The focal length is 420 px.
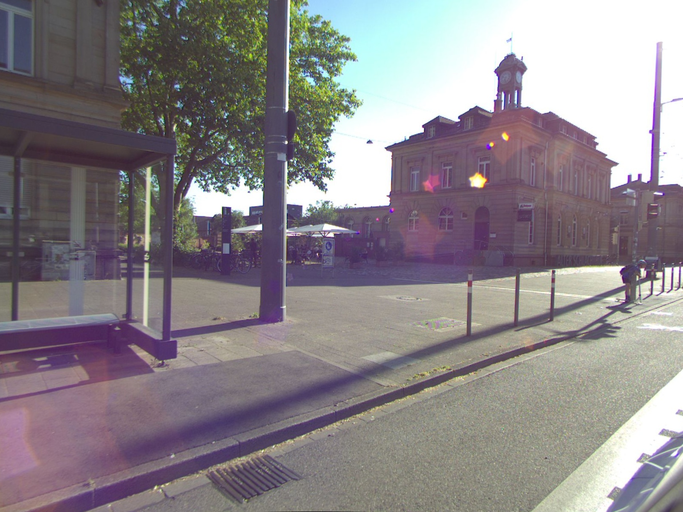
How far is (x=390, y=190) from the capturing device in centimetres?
4022

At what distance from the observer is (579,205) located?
125 feet

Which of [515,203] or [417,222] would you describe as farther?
[417,222]

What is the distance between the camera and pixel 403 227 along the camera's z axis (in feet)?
129

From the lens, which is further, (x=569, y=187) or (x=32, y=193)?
(x=569, y=187)

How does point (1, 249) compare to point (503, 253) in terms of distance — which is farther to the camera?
point (503, 253)

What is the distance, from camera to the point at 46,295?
880 centimetres

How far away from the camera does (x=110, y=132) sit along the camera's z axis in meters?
4.11

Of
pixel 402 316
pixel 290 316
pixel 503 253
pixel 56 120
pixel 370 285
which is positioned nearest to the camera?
pixel 56 120

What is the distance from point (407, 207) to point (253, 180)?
14281 millimetres

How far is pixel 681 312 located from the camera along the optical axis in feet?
37.3

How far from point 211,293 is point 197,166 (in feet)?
61.4

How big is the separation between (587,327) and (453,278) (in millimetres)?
12035

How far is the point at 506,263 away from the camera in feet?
100.0

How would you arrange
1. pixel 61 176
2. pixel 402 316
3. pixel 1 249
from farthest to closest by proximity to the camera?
1. pixel 61 176
2. pixel 1 249
3. pixel 402 316

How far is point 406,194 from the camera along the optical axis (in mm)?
38895

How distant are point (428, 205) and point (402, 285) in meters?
22.6

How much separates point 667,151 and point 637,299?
17.2 metres

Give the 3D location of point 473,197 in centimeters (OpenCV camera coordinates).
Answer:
(1038, -445, 3402)

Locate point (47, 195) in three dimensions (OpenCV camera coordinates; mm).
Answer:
(-8353, -1650, 11553)

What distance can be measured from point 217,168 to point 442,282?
18065 mm

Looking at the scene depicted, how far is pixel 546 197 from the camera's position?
113 ft

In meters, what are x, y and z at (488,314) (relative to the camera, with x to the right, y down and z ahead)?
(3.23, 1.23, 9.54)
